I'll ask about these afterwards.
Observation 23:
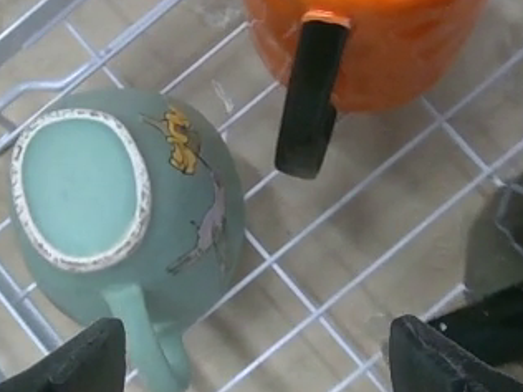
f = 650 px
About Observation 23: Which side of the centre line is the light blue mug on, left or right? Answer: Left.
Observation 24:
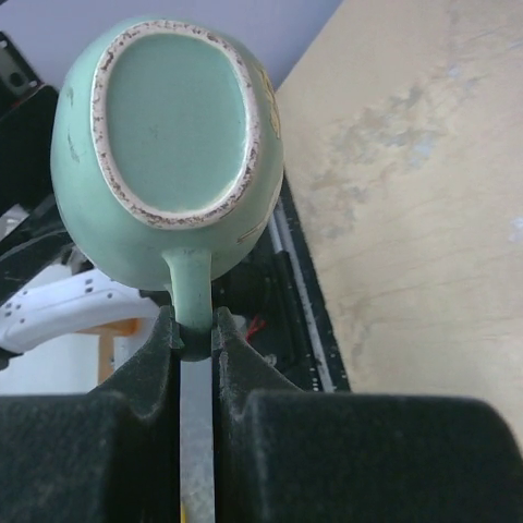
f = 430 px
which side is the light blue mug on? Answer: Left.
